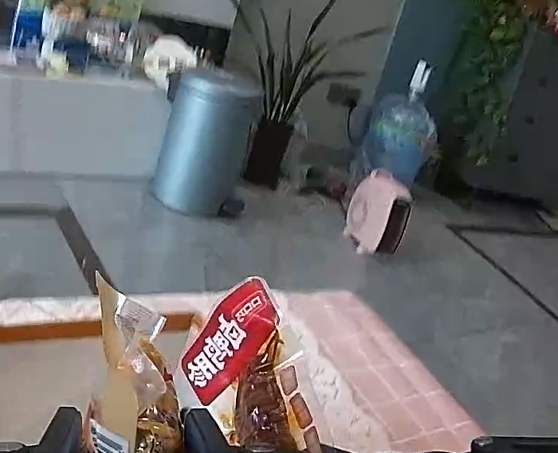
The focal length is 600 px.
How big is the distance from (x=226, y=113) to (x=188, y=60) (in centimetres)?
26.0

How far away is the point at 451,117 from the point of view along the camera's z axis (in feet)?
8.615

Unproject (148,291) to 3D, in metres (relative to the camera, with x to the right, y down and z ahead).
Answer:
(-0.283, 0.142, 1.270)

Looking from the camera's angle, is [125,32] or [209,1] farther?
[209,1]

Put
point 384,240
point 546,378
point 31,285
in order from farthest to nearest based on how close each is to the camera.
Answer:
point 384,240
point 546,378
point 31,285

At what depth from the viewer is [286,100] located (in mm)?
1988

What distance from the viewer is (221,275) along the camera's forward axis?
1.434 metres

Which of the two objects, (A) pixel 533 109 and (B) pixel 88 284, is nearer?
(B) pixel 88 284

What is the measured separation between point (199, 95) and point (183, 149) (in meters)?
0.159

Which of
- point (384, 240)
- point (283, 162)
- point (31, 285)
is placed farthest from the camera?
point (283, 162)

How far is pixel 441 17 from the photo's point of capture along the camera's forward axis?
92.68 inches

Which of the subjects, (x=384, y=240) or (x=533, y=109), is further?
(x=533, y=109)

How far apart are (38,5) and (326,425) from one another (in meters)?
1.502

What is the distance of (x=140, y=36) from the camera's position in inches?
67.42

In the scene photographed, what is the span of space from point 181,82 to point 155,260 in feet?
1.693

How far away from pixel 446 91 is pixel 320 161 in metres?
0.709

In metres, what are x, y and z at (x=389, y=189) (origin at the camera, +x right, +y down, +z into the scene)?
(0.335, -0.112, 1.777)

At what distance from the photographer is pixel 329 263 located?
5.569ft

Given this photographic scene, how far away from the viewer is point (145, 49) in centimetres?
168.8

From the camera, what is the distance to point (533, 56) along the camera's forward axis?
2422mm

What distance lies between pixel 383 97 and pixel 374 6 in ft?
1.313

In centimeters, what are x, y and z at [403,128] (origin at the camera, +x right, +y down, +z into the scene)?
(50.5, -38.9, 232.0)

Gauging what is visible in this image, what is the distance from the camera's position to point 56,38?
151.8 cm
